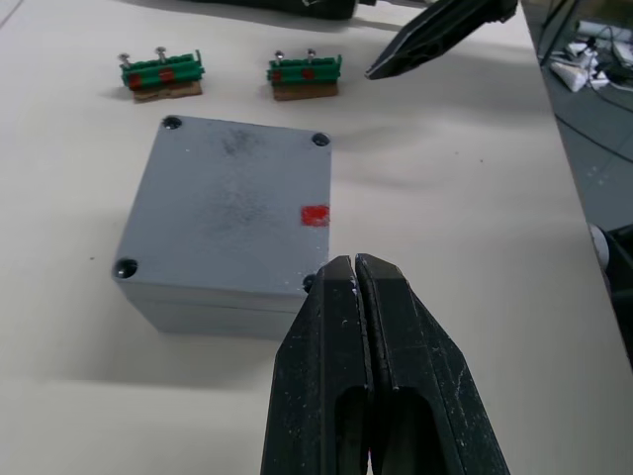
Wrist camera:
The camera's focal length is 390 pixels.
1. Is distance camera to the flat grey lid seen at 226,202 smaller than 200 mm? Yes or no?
Yes.
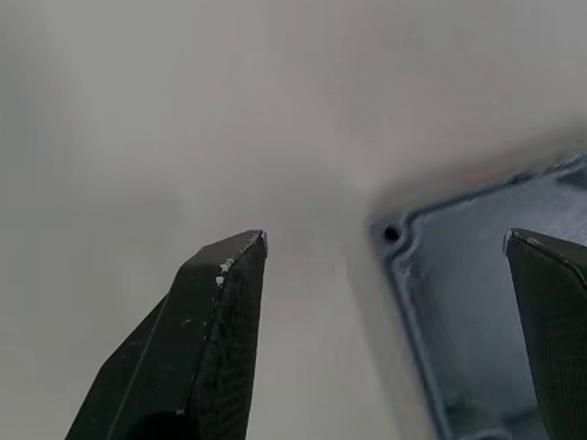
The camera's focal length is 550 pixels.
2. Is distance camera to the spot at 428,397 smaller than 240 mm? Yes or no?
Yes.
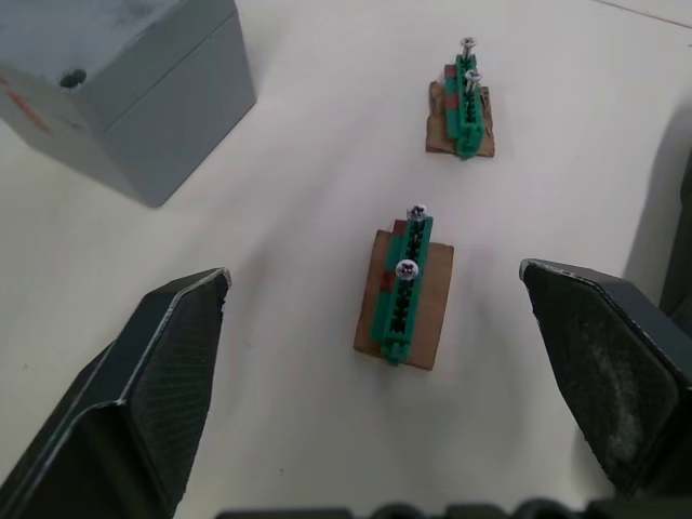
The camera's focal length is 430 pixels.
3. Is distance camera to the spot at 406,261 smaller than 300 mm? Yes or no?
Yes.
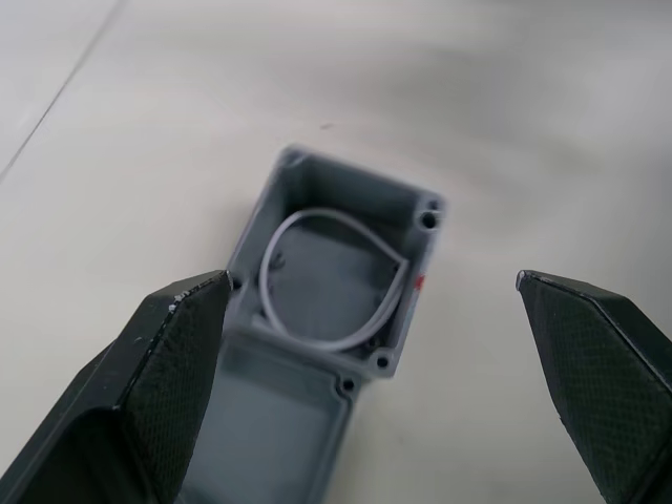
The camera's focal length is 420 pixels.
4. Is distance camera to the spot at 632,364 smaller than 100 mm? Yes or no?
Yes.
